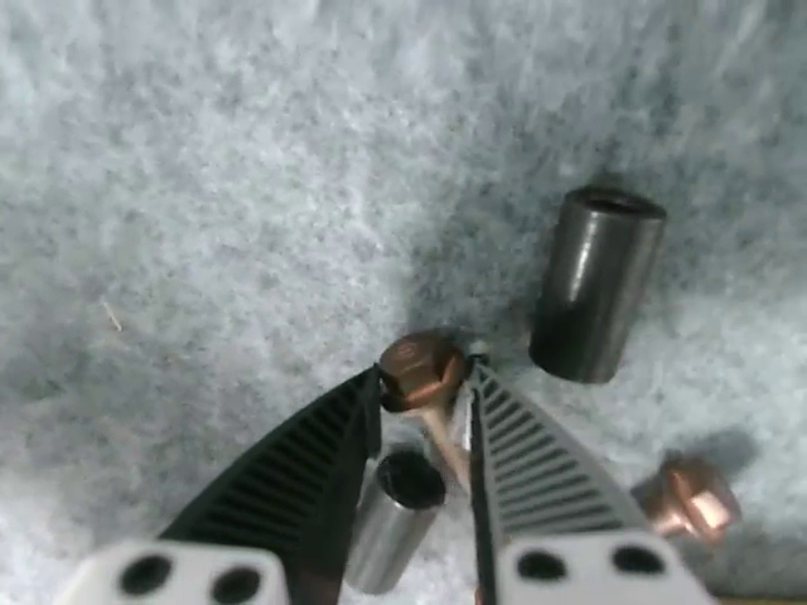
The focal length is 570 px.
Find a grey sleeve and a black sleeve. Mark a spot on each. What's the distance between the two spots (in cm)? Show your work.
Grey sleeve: pixel (394, 519), depth ≈ 13.2 cm
Black sleeve: pixel (595, 284), depth ≈ 10.3 cm
Offset across the image ≈ 6.5 cm
Depth offset = 13.2 − 10.3 = 2.9 cm
Total distance = √(offset across the image² + depth offset²) = √(6.5² + 2.9²) = 7.1 cm
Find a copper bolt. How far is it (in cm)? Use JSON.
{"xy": [419, 361], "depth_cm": 11.5}
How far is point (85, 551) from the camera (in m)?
0.160
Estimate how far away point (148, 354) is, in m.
0.131
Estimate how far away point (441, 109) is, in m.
0.105
